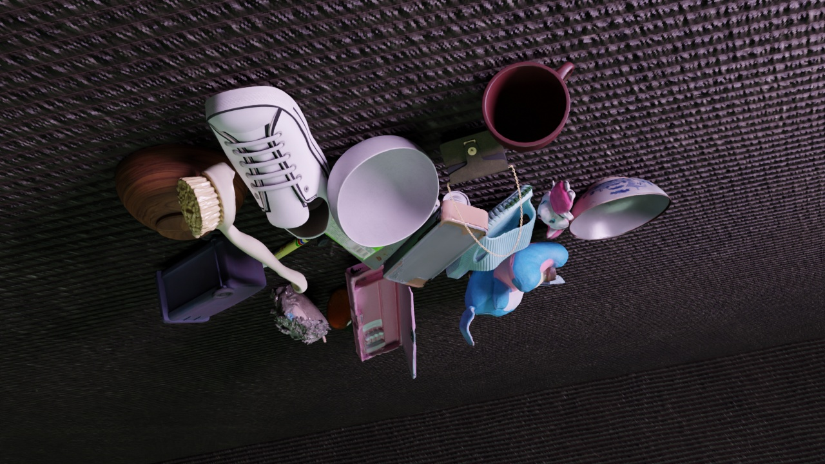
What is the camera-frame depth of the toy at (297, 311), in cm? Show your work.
Edge pixels: (273, 290), (324, 342)
Actual size across the view ≈ 13.4 cm
Apparent size = √((324 − 273)² + (342 − 290)²) = 73 px
Focal length ≈ 590 px
Distance from the camera = focal length × actual size ÷ apparent size = 590 × 13.4 ÷ 73 = 108.3 cm
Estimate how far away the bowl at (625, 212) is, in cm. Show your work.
Edge pixels: (569, 231), (661, 188)
Actual size across the view ≈ 15.2 cm
Apparent size = √((661 − 569)² + (231 − 188)²) = 102 px
Distance from the camera = focal length × actual size ÷ apparent size = 590 × 15.2 ÷ 102 = 87.9 cm
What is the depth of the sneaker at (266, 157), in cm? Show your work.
Edge pixels: (228, 90), (305, 225)
Actual size across the view ≈ 16.9 cm
Apparent size = √((305 − 228)² + (225 − 90)²) = 155 px
Distance from the camera = focal length × actual size ÷ apparent size = 590 × 16.9 ÷ 155 = 64.3 cm
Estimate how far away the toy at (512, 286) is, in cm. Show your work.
Edge pixels: (459, 325), (566, 249)
Actual size across the view ≈ 22.1 cm
Apparent size = √((566 − 459)² + (325 − 249)²) = 131 px
Distance from the camera = focal length × actual size ÷ apparent size = 590 × 22.1 ÷ 131 = 99.5 cm
